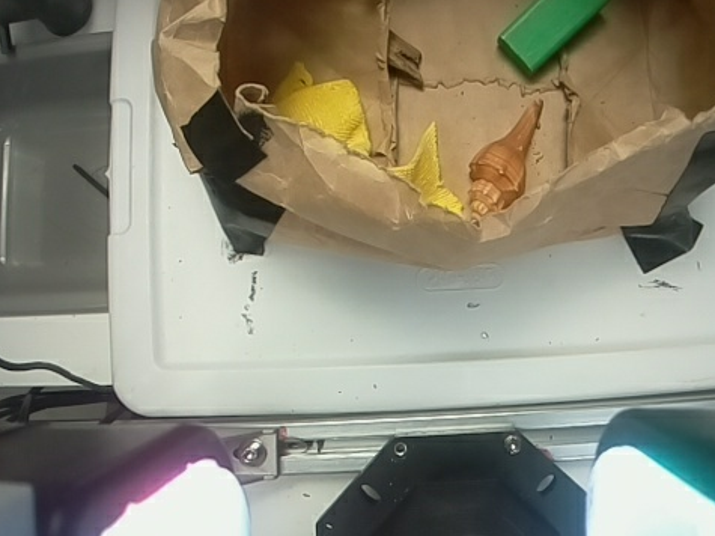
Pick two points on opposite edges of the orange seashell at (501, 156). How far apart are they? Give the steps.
True size ≈ 2.6 cm
Edges: (479, 152), (526, 162)
Size in pixels = sqrt((526 - 479)^2 + (162 - 152)^2) = 48 px
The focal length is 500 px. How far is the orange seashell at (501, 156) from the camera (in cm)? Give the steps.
Distance = focal length * true size / size in pixels = 500 * 2.6 / 48 = 27.1 cm
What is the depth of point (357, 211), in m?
0.168
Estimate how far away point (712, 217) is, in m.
0.281
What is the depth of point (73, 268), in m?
0.368
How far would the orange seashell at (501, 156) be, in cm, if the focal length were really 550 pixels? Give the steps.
Distance = focal length * true size / size in pixels = 550 * 2.6 / 48 = 29.8 cm
